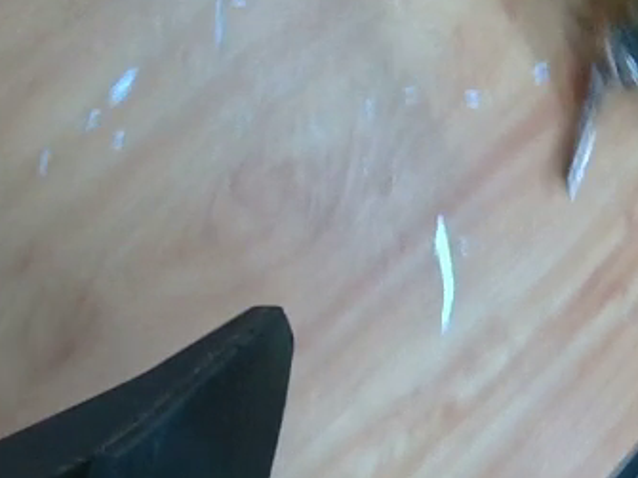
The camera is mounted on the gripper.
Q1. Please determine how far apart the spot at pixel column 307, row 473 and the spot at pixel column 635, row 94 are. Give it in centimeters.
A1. Somewhere around 16.5 cm.

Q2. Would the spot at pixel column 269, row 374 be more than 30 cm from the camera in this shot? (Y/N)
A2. N

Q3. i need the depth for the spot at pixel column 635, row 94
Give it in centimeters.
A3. 27.1 cm, roughly.

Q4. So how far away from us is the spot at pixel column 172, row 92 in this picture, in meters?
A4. Looks like 0.224 m.

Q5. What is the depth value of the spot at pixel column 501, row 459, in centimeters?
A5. 27.3 cm or so.

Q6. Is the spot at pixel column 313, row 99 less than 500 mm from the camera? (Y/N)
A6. Y

